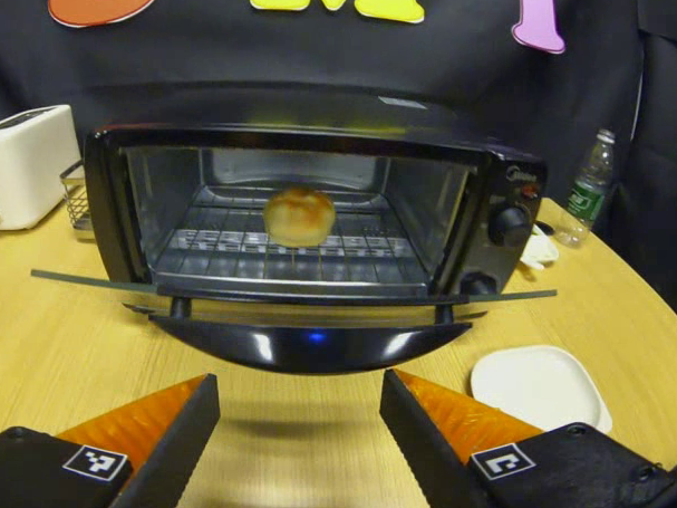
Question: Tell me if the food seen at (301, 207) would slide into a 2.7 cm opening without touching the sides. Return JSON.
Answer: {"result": false}

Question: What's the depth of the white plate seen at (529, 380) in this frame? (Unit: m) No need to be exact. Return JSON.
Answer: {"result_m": 0.22}

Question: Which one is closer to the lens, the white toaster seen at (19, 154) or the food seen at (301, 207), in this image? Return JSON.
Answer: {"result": "food"}

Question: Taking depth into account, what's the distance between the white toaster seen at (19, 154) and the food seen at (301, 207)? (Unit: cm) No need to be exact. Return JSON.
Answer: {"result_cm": 37}

